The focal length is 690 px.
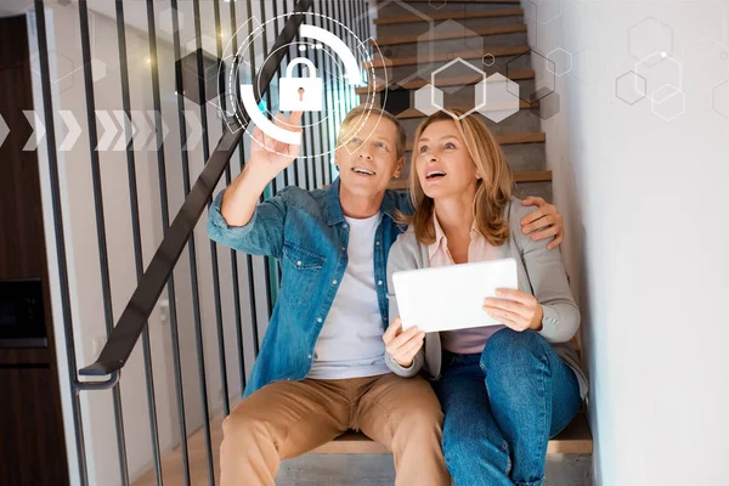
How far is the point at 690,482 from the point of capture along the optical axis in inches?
26.5

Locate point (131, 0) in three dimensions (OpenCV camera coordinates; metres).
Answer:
(-0.82, -0.85, 2.43)

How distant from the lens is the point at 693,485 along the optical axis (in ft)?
2.19

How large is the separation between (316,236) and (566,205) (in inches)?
21.4

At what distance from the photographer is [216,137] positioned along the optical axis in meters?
3.08

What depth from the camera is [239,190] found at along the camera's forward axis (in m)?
1.23

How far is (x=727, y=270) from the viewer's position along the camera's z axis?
570 mm

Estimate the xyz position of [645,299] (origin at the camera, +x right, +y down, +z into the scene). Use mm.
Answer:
(320, 64, 786)

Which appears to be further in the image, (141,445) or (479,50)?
(141,445)

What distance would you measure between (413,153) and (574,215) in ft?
1.11

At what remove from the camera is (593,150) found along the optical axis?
107cm

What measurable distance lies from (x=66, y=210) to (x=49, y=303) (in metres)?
0.35

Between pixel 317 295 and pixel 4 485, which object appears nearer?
pixel 317 295

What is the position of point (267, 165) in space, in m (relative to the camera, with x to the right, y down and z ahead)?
(-0.16, -0.13, 1.18)

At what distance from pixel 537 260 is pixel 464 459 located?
0.38 meters

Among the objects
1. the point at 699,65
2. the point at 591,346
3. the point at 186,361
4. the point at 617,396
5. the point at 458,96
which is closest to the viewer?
the point at 699,65

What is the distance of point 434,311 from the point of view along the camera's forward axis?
3.60 ft

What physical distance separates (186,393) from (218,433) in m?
0.33

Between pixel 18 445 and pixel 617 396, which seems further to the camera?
pixel 18 445

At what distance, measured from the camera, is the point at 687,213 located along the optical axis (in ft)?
2.06

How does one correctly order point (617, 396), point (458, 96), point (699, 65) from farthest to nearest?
point (458, 96)
point (617, 396)
point (699, 65)

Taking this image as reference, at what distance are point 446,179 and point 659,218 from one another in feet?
2.08

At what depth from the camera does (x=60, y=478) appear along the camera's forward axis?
102 inches
